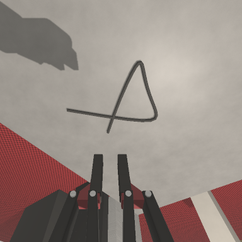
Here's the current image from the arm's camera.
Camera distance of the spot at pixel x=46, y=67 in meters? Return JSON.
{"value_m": 0.27}
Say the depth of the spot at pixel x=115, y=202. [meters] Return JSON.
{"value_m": 2.06}
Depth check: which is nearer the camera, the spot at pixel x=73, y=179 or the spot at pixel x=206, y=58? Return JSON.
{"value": "spot at pixel x=206, y=58"}
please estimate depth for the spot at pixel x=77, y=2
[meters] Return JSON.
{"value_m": 0.22}
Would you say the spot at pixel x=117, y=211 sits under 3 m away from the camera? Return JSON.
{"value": true}
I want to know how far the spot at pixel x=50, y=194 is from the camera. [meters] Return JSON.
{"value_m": 2.09}
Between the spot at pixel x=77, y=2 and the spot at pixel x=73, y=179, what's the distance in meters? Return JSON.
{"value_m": 2.06}
